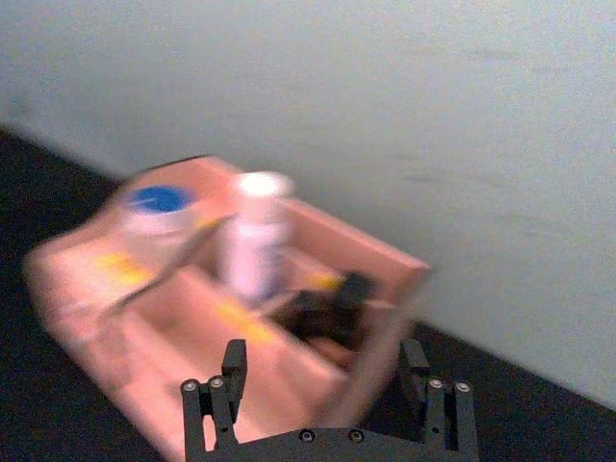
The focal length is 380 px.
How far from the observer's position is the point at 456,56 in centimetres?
32.3

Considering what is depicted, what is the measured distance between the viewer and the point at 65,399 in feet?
1.023

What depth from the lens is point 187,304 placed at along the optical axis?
32.4cm

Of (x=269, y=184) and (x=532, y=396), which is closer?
(x=269, y=184)

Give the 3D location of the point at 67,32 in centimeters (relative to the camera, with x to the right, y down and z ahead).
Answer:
(-35.9, -30.1, 56.6)

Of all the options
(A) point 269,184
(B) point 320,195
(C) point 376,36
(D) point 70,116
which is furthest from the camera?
(D) point 70,116

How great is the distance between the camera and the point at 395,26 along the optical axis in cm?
33.8

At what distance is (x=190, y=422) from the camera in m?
0.119

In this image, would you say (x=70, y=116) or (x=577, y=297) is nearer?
(x=577, y=297)

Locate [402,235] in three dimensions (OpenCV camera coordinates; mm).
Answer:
(108, 5, 420)

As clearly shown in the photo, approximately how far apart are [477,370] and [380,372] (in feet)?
0.476

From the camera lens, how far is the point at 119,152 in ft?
2.048

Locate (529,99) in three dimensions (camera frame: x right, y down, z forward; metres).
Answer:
(0.185, -0.109, 0.310)

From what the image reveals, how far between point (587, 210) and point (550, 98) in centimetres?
10.2

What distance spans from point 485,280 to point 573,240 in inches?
3.50

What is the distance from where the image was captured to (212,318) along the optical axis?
1.000 feet

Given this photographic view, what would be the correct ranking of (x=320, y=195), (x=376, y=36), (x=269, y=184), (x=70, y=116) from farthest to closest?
(x=70, y=116), (x=320, y=195), (x=376, y=36), (x=269, y=184)

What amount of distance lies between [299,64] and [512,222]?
26.7cm

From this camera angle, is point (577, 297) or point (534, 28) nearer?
point (534, 28)

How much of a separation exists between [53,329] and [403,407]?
344 millimetres

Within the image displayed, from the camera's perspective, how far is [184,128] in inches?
20.65

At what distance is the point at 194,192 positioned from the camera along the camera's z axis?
436 millimetres

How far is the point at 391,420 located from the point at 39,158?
27.60 inches
